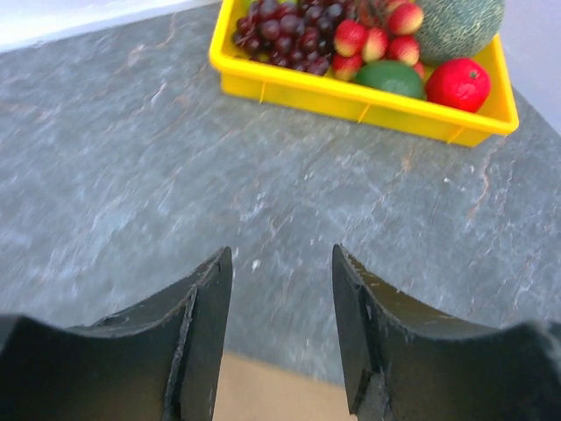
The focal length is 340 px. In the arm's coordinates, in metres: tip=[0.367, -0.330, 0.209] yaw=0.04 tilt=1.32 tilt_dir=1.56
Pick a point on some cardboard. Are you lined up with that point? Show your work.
Cardboard: at (256, 390)
Where the gripper would land if lowered vertically: (246, 321)
Gap right in the image ~ 0.002 m
Gap up in the image ~ -0.056 m
Image right, in the arm's axes = (cos(yaw), sin(yaw)) = (cos(0.04), sin(0.04)) = (0.999, 0.040)
Image up, in the arm's axes = (-sin(yaw), cos(yaw)) = (-0.040, 0.999)
Move = gap right * image right + gap up * image up = 0.002 * (0.999, 0.040) + (-0.056) * (-0.040, 0.999) = (0.004, -0.056) m
Target = tip + move = (0.367, -0.330) + (0.004, -0.056) = (0.371, -0.386) m
Distance to move = sqrt(0.004**2 + (-0.056)**2) = 0.056 m
Lined up (within 0.02 m)? 0.056 >= 0.02, so no
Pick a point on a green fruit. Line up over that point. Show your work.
Green fruit: at (392, 76)
Where the gripper would land if lowered vertically: (246, 321)
Gap right in the image ~ 0.155 m
Gap up in the image ~ 0.269 m
Image right, in the arm's axes = (cos(yaw), sin(yaw)) = (cos(0.04), sin(0.04)) = (0.999, 0.040)
Image up, in the arm's axes = (-sin(yaw), cos(yaw)) = (-0.040, 0.999)
Move = gap right * image right + gap up * image up = 0.155 * (0.999, 0.040) + 0.269 * (-0.040, 0.999) = (0.144, 0.275) m
Target = tip + move = (0.367, -0.330) + (0.144, 0.275) = (0.511, -0.055) m
Distance to move = sqrt(0.144**2 + 0.275**2) = 0.310 m
Already lined up (within 0.02 m)? 0.310 >= 0.02, so no
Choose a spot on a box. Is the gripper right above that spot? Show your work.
Box: at (261, 82)
Where the gripper would land if lowered vertically: (246, 321)
Gap right in the image ~ 0.003 m
Gap up in the image ~ 0.249 m
Image right, in the arm's axes = (cos(yaw), sin(yaw)) = (cos(0.04), sin(0.04)) = (0.999, 0.040)
Image up, in the arm's axes = (-sin(yaw), cos(yaw)) = (-0.040, 0.999)
Move = gap right * image right + gap up * image up = 0.003 * (0.999, 0.040) + 0.249 * (-0.040, 0.999) = (-0.007, 0.249) m
Target = tip + move = (0.367, -0.330) + (-0.007, 0.249) = (0.360, -0.081) m
Distance to move = sqrt((-0.007)**2 + 0.249**2) = 0.249 m
Lined up (within 0.02 m)? 0.249 >= 0.02, so no
